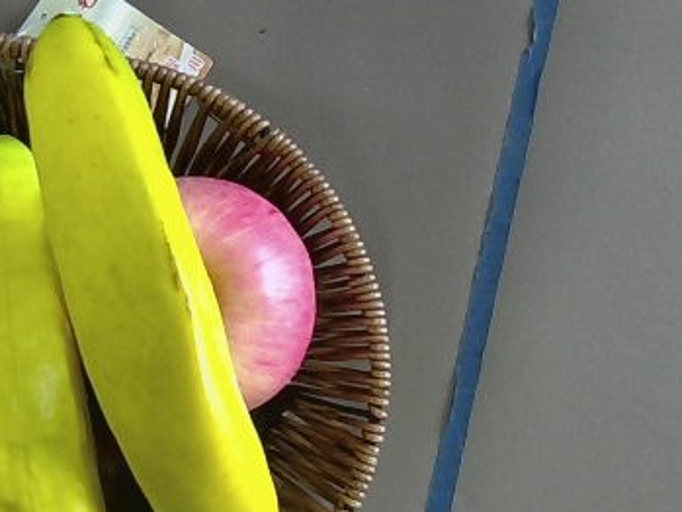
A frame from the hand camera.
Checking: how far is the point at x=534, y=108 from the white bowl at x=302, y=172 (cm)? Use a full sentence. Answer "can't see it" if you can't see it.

can't see it

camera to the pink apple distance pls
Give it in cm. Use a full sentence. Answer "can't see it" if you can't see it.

The picture puts the pink apple at a depth of 28.1 cm.

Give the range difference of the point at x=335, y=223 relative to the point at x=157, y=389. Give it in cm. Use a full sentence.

From the camera, the point at x=335, y=223 is more distant than the point at x=157, y=389 by 7.5 cm.

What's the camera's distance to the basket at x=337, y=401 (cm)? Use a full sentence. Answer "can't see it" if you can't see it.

The depth of the basket at x=337, y=401 is 33.4 cm.

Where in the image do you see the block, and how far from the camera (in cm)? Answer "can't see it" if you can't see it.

can't see it

